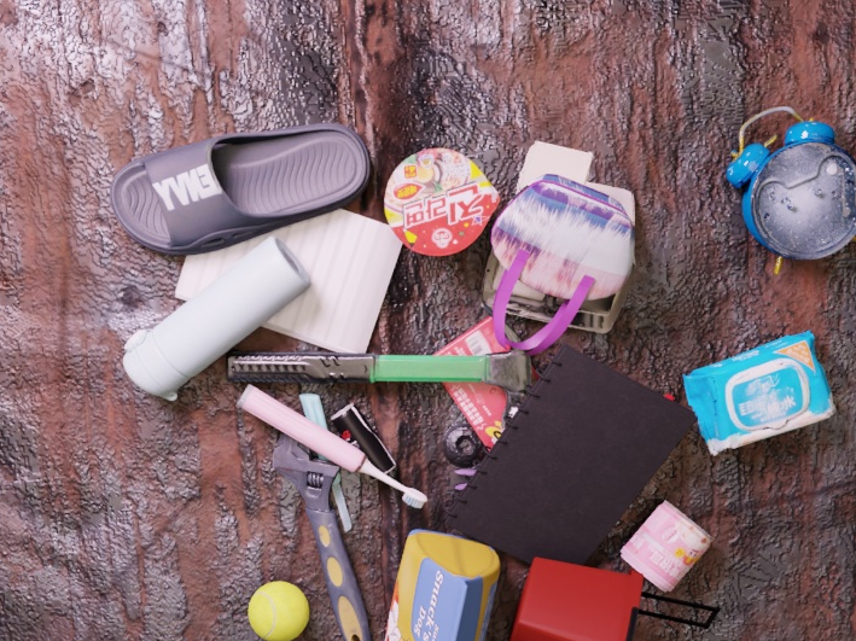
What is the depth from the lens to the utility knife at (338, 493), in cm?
119.2
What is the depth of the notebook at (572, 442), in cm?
114.3
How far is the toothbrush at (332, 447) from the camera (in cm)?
115.6
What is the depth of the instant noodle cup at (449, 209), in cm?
110.1
